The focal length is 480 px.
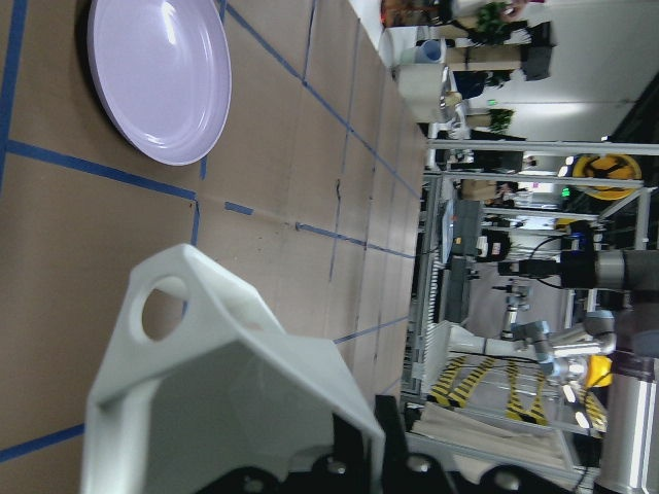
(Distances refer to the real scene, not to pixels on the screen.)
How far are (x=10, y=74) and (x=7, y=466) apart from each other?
0.303 m

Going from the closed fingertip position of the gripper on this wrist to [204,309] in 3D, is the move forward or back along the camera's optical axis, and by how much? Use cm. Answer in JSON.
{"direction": "back", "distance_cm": 2.3}

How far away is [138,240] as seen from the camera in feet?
1.585

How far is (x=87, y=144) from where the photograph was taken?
0.413m

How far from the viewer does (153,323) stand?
0.518 m

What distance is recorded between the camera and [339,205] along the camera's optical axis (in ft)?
3.389

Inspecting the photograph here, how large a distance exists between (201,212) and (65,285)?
0.198 metres

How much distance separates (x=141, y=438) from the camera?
0.144 metres

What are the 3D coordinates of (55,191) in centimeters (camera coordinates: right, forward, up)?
(-22.8, 38.9, 4.5)

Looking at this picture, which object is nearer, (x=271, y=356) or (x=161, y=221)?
(x=271, y=356)

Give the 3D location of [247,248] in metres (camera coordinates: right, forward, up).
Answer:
(-0.124, 0.686, -0.003)

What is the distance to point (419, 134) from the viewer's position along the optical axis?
5.826 ft

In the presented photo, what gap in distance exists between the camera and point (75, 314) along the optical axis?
421 millimetres

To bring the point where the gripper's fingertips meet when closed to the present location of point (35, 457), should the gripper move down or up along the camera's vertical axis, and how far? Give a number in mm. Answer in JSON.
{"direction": "down", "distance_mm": 119}

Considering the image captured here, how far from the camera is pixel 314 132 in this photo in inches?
34.13

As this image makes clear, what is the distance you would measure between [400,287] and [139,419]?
1624 millimetres

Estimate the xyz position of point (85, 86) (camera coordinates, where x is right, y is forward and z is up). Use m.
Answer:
(-0.212, 0.406, 0.136)

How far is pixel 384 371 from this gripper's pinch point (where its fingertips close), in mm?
1534

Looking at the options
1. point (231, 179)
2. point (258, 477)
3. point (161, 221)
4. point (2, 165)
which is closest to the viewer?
point (258, 477)

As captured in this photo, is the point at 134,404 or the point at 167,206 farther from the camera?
the point at 167,206

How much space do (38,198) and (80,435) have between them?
22.3 centimetres

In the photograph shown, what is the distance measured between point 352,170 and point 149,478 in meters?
0.984

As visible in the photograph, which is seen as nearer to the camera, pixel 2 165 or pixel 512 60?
pixel 2 165

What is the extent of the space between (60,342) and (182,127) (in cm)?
24.8

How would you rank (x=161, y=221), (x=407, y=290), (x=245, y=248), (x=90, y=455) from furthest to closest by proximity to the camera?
1. (x=407, y=290)
2. (x=245, y=248)
3. (x=161, y=221)
4. (x=90, y=455)

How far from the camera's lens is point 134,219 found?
47.6 cm

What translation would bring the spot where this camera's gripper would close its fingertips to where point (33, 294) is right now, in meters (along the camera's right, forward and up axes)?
(-0.253, 0.221, 0.019)
